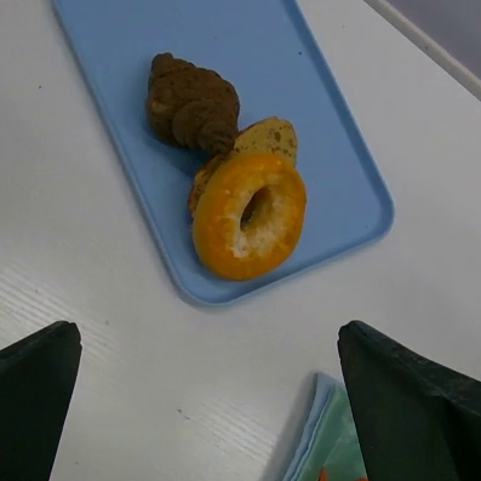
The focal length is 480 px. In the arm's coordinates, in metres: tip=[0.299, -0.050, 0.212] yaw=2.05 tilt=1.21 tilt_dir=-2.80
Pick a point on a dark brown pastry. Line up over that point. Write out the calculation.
Dark brown pastry: at (190, 101)
Where the gripper would land: (121, 382)
Gap right in the image ≈ 0.028 m
Gap up in the image ≈ 0.191 m
Image right, in the arm's axes = (cos(yaw), sin(yaw)) = (cos(2.05), sin(2.05)) = (-0.461, 0.887)
Image up, in the arm's axes = (-sin(yaw), cos(yaw)) = (-0.887, -0.461)
Move = gap right × image right + gap up × image up = 0.028 × (-0.461, 0.887) + 0.191 × (-0.887, -0.461) = (-0.182, -0.063) m
New position = tip + move = (0.299, -0.050) + (-0.182, -0.063) = (0.117, -0.113) m
Length of the move = √((-0.182)² + (-0.063)²) = 0.193 m
Lined up before the move (within 0.02 m)? 0.193 ≥ 0.02, so no
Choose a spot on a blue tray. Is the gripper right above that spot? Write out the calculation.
Blue tray: at (333, 165)
Where the gripper would land: (121, 382)
Gap right in the image ≈ 0.175 m
Gap up in the image ≈ 0.196 m
Image right, in the arm's axes = (cos(yaw), sin(yaw)) = (cos(2.05), sin(2.05)) = (-0.461, 0.887)
Image up, in the arm's axes = (-sin(yaw), cos(yaw)) = (-0.887, -0.461)
Move = gap right × image right + gap up × image up = 0.175 × (-0.461, 0.887) + 0.196 × (-0.887, -0.461) = (-0.255, 0.065) m
New position = tip + move = (0.299, -0.050) + (-0.255, 0.065) = (0.044, 0.015) m
Length of the move = √((-0.255)² + 0.065²) = 0.263 m
Lined up (within 0.02 m)? 0.263 ≥ 0.02, so no
